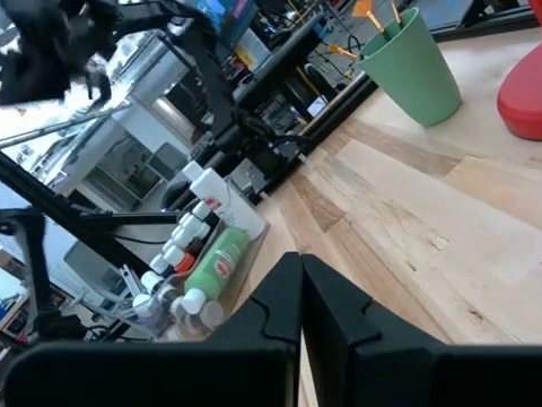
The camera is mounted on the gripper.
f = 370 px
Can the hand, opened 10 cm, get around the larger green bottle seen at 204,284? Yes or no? Yes.
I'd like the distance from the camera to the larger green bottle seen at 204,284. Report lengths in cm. 52.4 cm.
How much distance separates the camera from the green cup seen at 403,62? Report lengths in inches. 16.0 in.
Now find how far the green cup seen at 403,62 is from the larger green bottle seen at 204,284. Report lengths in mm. 380 mm.
